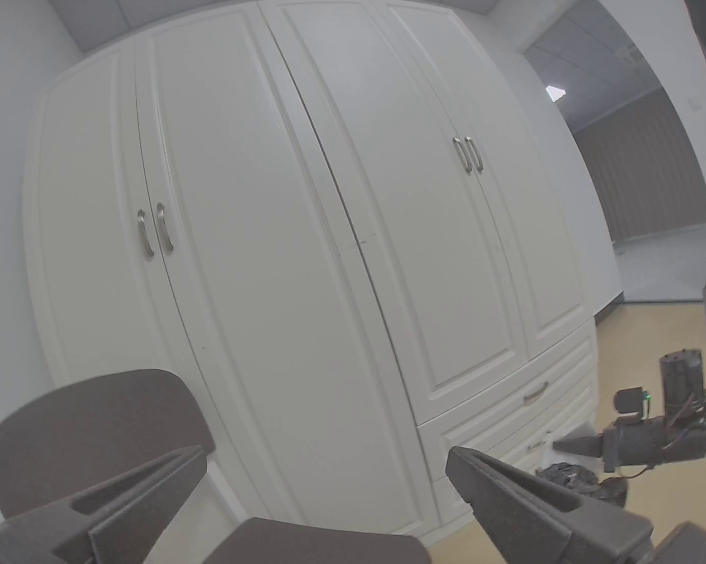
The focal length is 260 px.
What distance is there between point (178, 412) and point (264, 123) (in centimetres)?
63.9

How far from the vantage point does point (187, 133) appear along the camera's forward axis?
50.6cm

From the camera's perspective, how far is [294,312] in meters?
0.518

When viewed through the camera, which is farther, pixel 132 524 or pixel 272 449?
pixel 272 449

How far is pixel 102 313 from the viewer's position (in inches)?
16.23

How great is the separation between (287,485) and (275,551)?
194 mm

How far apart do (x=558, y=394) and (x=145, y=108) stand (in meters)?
1.443

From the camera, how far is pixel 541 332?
688mm

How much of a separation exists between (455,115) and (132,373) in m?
0.999

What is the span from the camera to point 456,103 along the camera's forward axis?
0.708 m

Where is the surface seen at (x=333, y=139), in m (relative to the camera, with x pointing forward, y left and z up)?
(0.588, 0.041, 0.336)

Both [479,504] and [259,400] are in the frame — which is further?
[259,400]

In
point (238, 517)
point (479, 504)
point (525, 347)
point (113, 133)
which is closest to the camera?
point (479, 504)

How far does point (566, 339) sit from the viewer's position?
71.5 centimetres

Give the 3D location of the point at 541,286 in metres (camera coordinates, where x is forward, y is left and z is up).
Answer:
(0.706, -0.567, 0.004)

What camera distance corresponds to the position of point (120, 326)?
16.55 inches

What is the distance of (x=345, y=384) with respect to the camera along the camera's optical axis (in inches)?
20.67

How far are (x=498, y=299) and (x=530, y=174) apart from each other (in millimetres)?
452

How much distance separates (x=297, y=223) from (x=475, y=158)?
1.759 feet

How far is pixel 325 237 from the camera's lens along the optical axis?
1.816 feet

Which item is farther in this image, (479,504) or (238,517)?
(238,517)

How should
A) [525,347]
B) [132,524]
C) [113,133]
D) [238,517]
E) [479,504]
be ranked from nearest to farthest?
[132,524] → [479,504] → [238,517] → [113,133] → [525,347]

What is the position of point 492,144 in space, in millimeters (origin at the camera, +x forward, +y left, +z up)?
(721, -425, 425)
